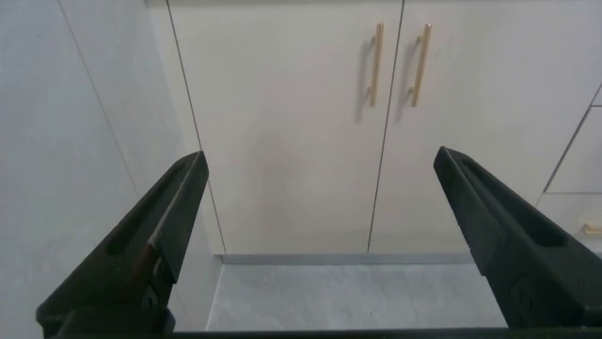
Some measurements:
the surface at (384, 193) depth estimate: 71.0 cm
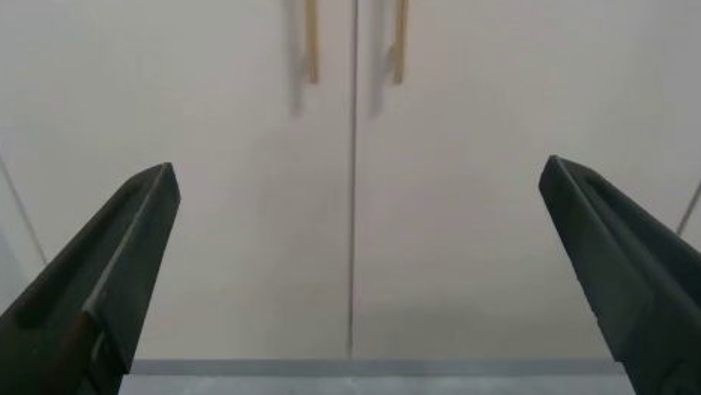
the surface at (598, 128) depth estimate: 50.7 cm
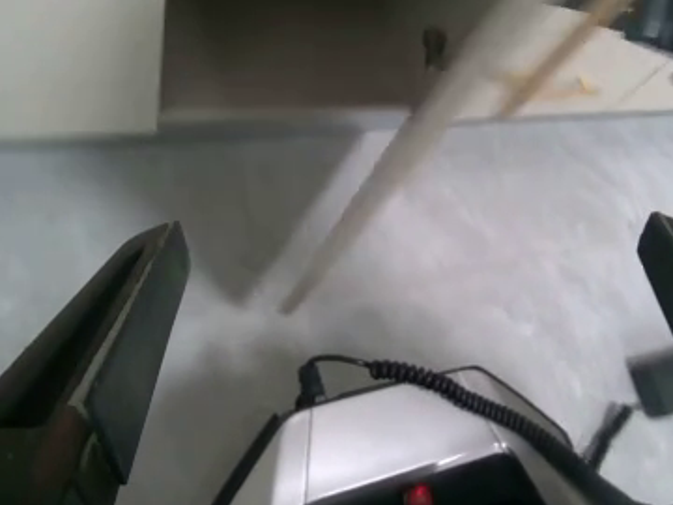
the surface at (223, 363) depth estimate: 83.5 cm
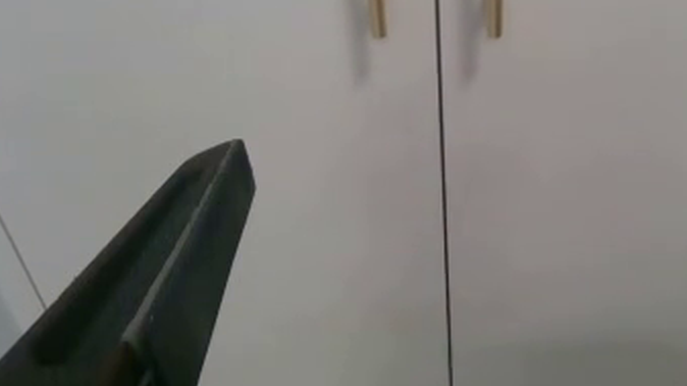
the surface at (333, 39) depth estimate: 47.3 cm
